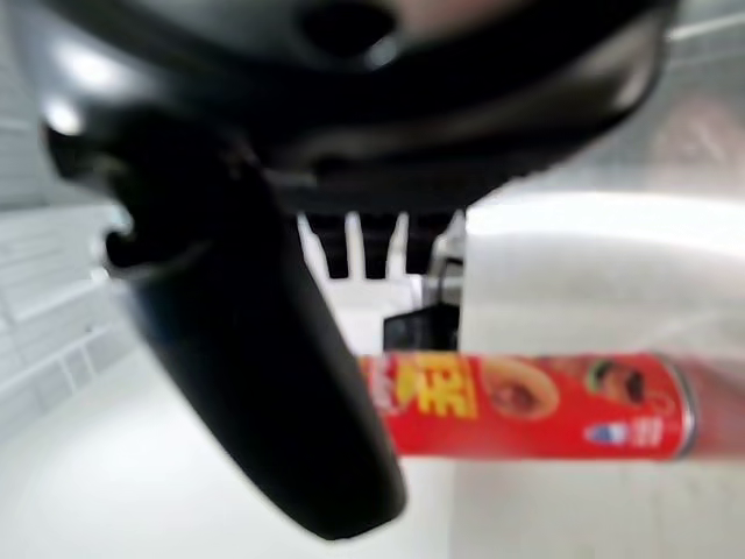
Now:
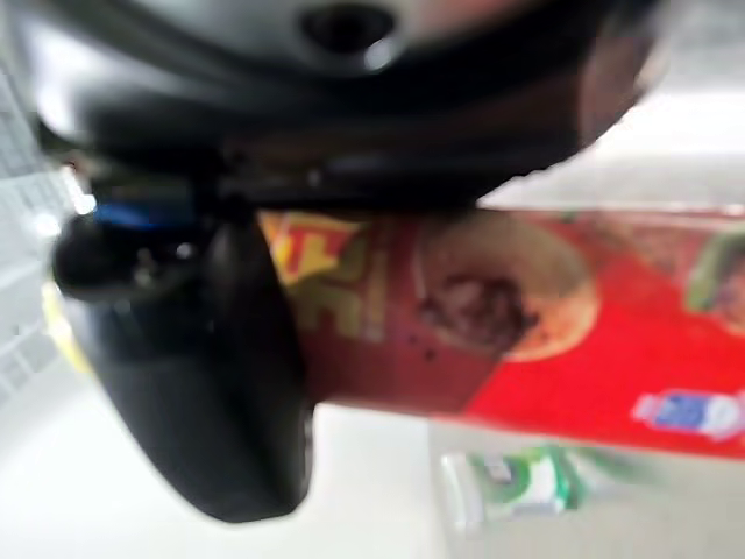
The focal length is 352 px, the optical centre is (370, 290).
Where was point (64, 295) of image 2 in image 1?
moved
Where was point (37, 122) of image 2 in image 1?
on the gripper
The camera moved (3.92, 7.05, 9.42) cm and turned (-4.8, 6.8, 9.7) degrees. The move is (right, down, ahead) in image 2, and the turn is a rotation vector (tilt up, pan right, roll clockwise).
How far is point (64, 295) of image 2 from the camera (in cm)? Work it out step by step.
Same point in image 1: it moved, so can't triangulate
Depth: about 4.8 cm
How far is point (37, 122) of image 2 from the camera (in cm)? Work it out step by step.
Same point in image 1: it moves with the camera, so can't triangulate
Depth: about 5.1 cm
